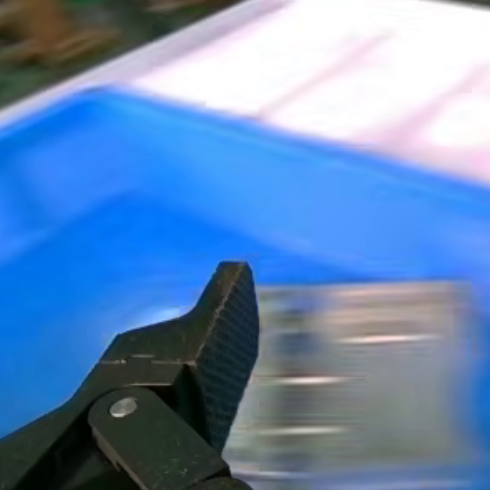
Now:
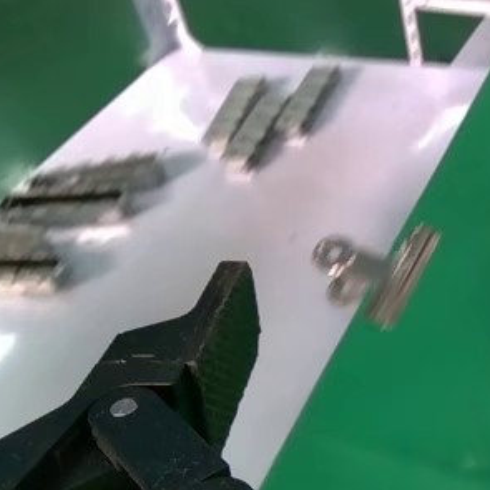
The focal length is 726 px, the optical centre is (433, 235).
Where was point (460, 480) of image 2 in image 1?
out of view
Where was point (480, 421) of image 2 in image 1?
out of view
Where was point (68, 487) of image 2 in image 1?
on the gripper
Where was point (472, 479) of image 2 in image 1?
out of view
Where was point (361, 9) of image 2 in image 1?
out of view
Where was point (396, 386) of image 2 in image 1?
out of view
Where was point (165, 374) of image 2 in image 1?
on the gripper
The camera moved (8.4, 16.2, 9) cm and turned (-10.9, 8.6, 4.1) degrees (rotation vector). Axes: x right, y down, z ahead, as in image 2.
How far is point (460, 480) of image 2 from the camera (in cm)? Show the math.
Same point in image 1: out of view, so can't triangulate
Estimated depth ≈ 30.5 cm
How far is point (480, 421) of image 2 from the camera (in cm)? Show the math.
Same point in image 1: out of view, so can't triangulate
Estimated depth ≈ 32.5 cm
